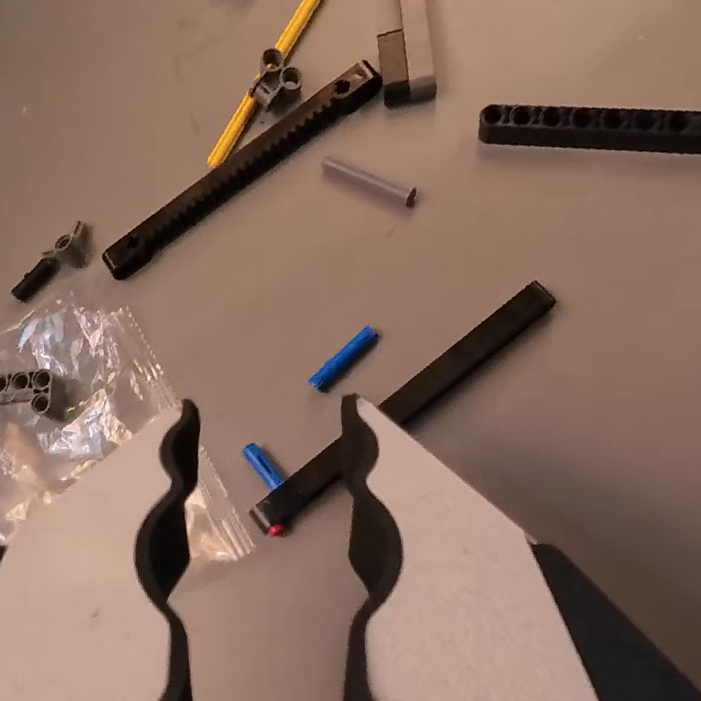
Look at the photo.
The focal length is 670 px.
Input: Is it the case that pixel [638, 562] lies farther from the camera than pixel [102, 472]?
Output: Yes.
Input: Please report the distance between the lens and pixel [517, 511]. [metres] A rough figure will do. Number only.
Output: 0.18
Input: Give the 3D distance separating pixel [517, 511] and pixel [438, 260]. [metres] A rough figure will do. Number only.
Output: 0.08
Input: Camera distance of pixel [258, 67] (metres)? A rough figure will do. Number only.
Output: 0.24
Input: Identify whichever of pixel [77, 2] and pixel [438, 260] lies farther from the camera.
Output: pixel [77, 2]
Input: how far away is pixel [569, 360] from the camera in this shot
[metres] A rough figure will do. Number only.
Output: 0.20
Input: how far is it pixel [569, 360] to pixel [258, 67]
[metres] A rough figure will do. Number only.
Output: 0.14
